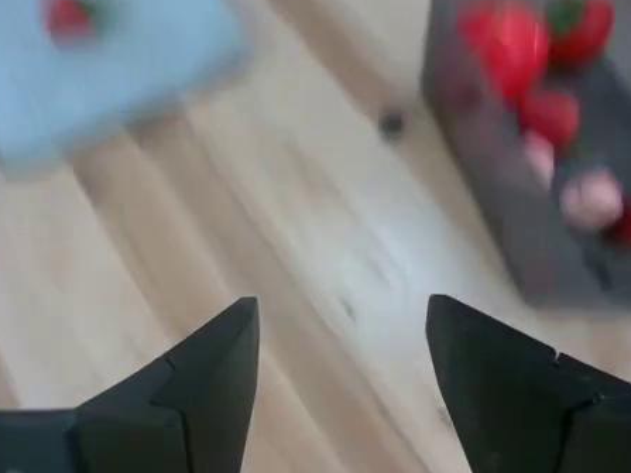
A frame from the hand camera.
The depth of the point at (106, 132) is 12 inches.
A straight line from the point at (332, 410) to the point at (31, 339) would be 7 inches long.
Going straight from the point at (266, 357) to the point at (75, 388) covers 4 inches.
